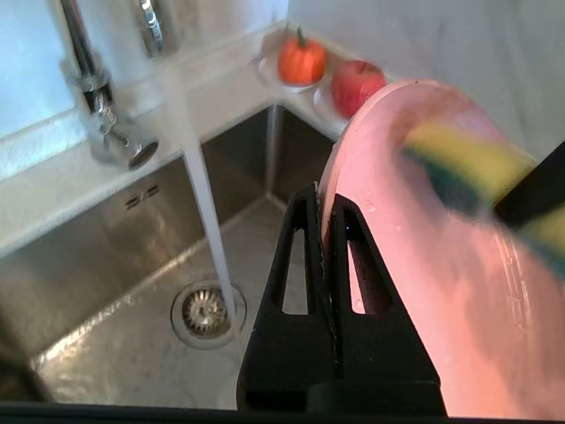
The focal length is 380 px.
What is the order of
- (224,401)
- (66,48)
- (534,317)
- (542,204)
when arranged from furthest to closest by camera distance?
(224,401) > (66,48) > (534,317) > (542,204)

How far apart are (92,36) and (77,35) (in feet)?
0.332

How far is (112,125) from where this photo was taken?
0.417 metres

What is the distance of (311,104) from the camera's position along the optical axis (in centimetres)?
59.9

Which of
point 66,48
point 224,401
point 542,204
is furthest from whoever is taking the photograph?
point 224,401

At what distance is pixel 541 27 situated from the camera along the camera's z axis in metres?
0.420

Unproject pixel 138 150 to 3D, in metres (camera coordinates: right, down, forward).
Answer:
(-0.153, -0.065, 0.410)

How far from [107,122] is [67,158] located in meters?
0.111

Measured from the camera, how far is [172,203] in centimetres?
57.8

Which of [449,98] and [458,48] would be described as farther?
[458,48]

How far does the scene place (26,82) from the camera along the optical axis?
42.6 cm

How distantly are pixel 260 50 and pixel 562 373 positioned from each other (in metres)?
0.609

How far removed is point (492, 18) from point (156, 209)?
493 millimetres

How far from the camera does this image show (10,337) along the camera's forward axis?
491 millimetres

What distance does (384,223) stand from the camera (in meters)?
0.176

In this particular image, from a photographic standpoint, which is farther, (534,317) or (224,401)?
(224,401)

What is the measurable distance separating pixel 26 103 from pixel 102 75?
10.5 centimetres

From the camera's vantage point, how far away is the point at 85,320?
58.5 cm

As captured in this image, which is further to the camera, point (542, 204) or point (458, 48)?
point (458, 48)

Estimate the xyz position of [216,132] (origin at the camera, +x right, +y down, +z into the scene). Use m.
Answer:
(-0.095, -0.114, 0.559)

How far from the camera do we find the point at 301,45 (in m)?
0.588

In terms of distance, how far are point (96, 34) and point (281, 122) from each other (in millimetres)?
288

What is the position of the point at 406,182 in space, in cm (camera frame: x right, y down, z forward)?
(6.0, -1.4, 18.7)
